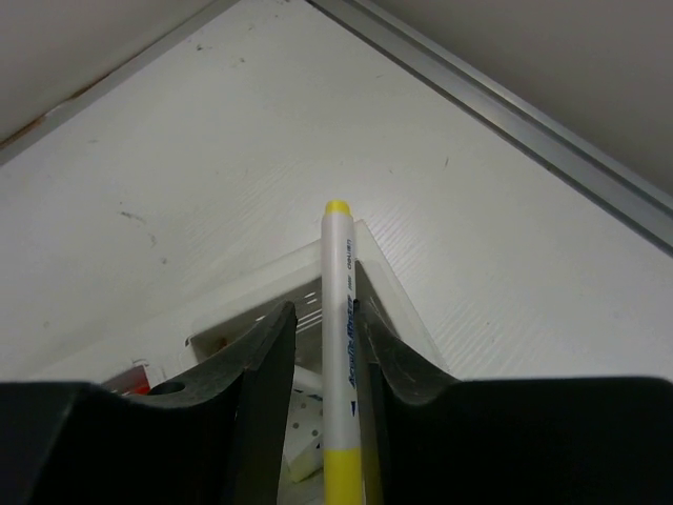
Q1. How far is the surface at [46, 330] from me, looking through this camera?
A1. 29.3 centimeters

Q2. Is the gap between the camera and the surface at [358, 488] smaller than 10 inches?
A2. yes

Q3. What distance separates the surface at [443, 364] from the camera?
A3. 15.4 centimeters

